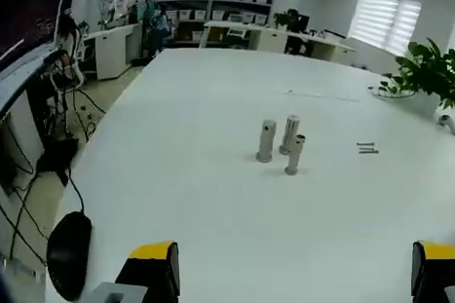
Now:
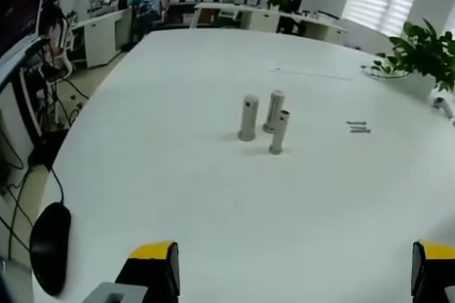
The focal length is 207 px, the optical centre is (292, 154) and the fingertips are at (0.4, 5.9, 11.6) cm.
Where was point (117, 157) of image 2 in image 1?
[131, 174]
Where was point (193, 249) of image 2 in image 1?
[202, 260]
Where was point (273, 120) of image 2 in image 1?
[289, 143]
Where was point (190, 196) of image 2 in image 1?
[205, 212]
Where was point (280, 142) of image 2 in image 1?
[295, 164]
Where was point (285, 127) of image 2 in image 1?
[301, 149]
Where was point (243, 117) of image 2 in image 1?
[261, 140]
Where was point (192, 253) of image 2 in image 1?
[203, 264]
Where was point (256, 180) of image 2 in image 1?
[273, 201]
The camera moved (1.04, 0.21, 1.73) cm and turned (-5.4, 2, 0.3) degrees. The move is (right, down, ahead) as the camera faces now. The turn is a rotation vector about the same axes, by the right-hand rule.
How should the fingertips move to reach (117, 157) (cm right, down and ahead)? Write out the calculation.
In image 1: (131, 174)
Lens distortion: too large to triangulate
Depth by eye ≈ 20.3 cm
Right of the camera ≈ -23.5 cm
Down from the camera ≈ 0.3 cm
From the fingertips = (right, down, depth) − fingertips = (-23.5, 0.3, 20.3) − (0.4, 5.9, 11.6) = (-23.9, -5.6, 8.7) cm
Would closing now pinch that exact spot? no
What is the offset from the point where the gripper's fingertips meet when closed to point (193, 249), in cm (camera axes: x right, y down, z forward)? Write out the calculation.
In image 1: (202, 260)
Lens distortion: too large to triangulate
Depth by eye ≈ 16.2 cm
Right of the camera ≈ -9.2 cm
Down from the camera ≈ 8.9 cm
From the fingertips = (right, down, depth) − fingertips = (-9.2, 8.9, 16.2) − (0.4, 5.9, 11.6) = (-9.6, 3.0, 4.6) cm
Would closing now pinch that exact spot? no
